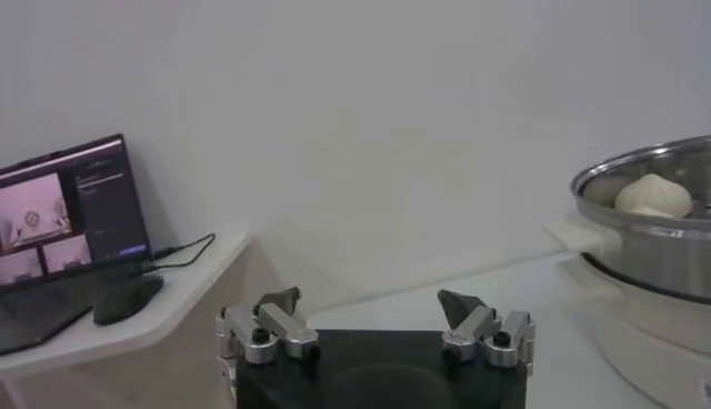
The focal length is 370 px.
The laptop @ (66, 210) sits 0.695 metres from the camera.
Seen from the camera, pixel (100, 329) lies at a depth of 0.459 metres.
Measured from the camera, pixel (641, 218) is 0.324 metres away.
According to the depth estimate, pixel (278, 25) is 0.636 metres from the camera.
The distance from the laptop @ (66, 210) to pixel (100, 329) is 0.364 metres.
